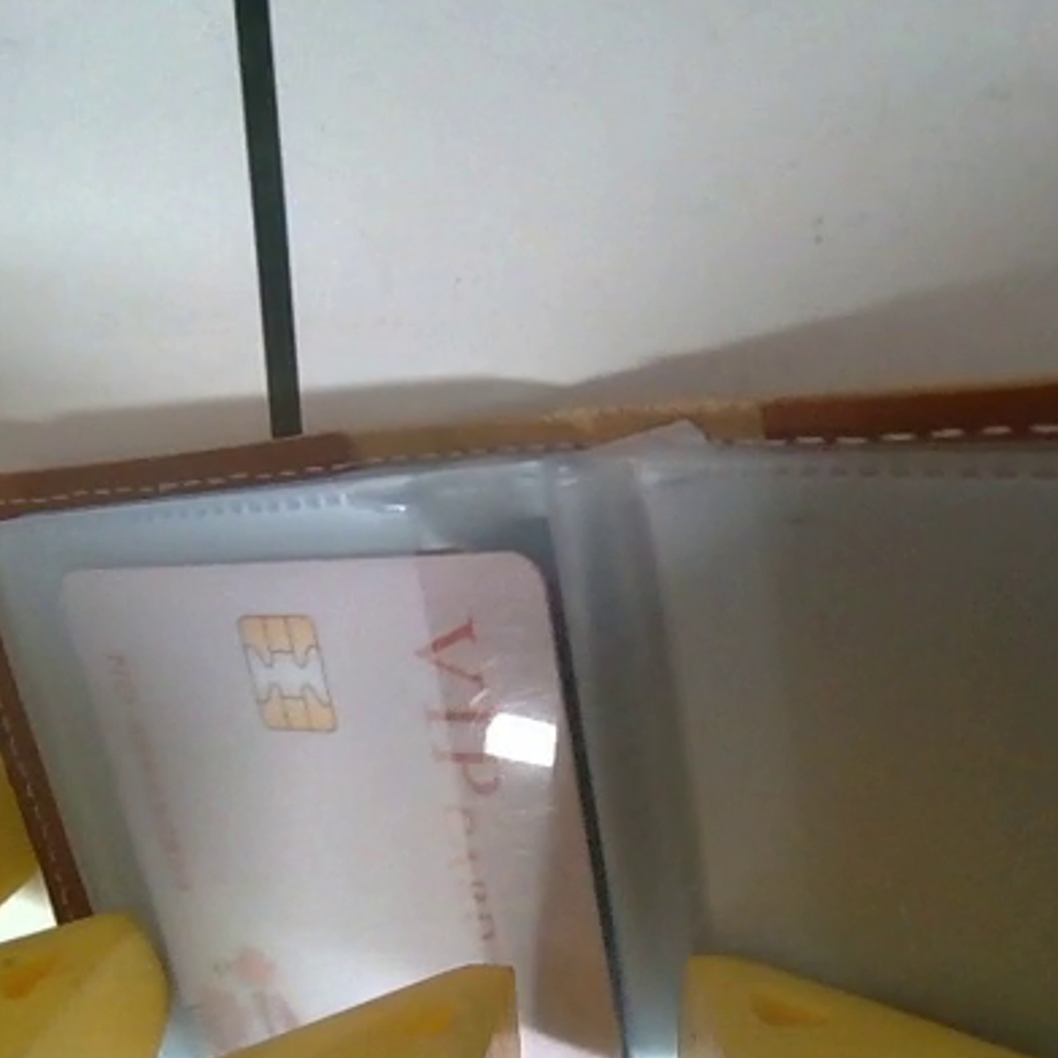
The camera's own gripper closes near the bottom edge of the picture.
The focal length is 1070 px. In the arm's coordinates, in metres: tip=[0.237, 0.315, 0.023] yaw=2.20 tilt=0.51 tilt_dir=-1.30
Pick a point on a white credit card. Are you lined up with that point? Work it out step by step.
White credit card: at (338, 732)
Where the gripper would land: (603, 1017)
Gap right in the picture ≈ -0.025 m
Gap up in the picture ≈ 0.023 m
Picture right, in the arm's axes = (cos(yaw), sin(yaw)) = (cos(2.20), sin(2.20)) = (-0.589, 0.808)
Picture up, in the arm's axes = (-sin(yaw), cos(yaw)) = (-0.808, -0.589)
Move = gap right × picture right + gap up × picture up = -0.025 × (-0.589, 0.808) + 0.023 × (-0.808, -0.589) = (-0.004, -0.034) m
Target = tip + move = (0.237, 0.315) + (-0.004, -0.034) = (0.233, 0.281) m
Length of the move = √((-0.004)² + (-0.034)²) = 0.034 m
Lined up (within 0.02 m)? 0.034 ≥ 0.02, so no
